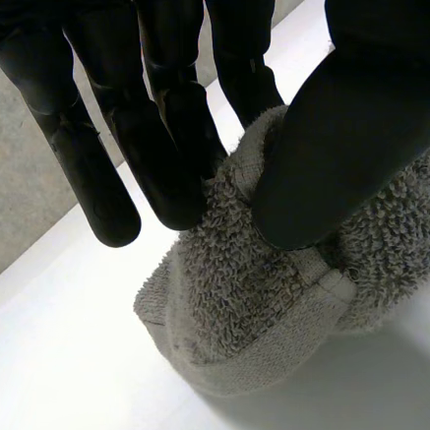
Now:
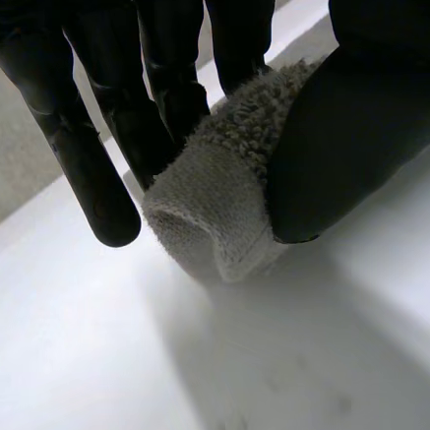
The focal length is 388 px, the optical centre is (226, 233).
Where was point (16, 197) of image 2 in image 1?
[8, 253]
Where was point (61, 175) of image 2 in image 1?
[49, 229]
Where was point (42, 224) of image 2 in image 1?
[30, 284]
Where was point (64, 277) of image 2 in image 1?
[43, 344]
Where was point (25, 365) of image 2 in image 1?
out of view
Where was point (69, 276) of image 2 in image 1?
[47, 343]
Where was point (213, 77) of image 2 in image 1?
hidden
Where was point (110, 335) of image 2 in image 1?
[73, 405]
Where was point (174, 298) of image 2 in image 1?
[123, 372]
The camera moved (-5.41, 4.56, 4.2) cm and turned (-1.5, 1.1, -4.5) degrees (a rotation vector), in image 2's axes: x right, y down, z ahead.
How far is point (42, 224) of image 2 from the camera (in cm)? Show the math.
Same point in image 1: (30, 284)
Lens distortion: small
With the camera's turn undone = (30, 284) rotated by (1.5, -1.1, 4.5) degrees = (18, 258)
Parallax in y = 258 - 224 = 34 px
Pixels from centre = 258 - 233 = 25 px
Depth = (focal length * move down - pixels from centre * move ahead) / parallax = (388 * 4.56 - 25 * 4.2) / 34 = (1769.28 - 105) / 34 = 1664.28 / 34 = 48.9 cm
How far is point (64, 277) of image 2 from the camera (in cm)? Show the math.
Same point in image 1: (43, 344)
Lens distortion: small
With the camera's turn undone = (43, 344) rotated by (1.5, -1.1, 4.5) degrees = (27, 319)
Parallax in y = 319 - 277 = 42 px
Pixels from centre = 319 - 233 = 86 px
Depth = (focal length * move down - pixels from centre * move ahead) / parallax = (388 * 4.56 - 86 * 4.2) / 42 = (1769.28 - 361.2) / 42 = 1408.08 / 42 = 33.5 cm
